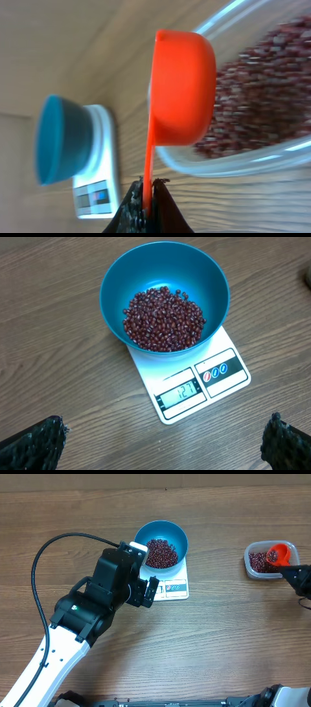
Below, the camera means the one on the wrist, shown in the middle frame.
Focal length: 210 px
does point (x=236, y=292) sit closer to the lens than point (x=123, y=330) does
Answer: Nope.
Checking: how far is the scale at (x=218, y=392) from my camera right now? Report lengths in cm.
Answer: Approximately 31.2 cm.
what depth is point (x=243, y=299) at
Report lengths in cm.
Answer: Approximately 37.7 cm.
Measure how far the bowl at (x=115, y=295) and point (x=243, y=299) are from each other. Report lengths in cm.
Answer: Approximately 22.9 cm.
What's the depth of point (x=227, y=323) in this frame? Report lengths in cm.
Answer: Approximately 36.3 cm.
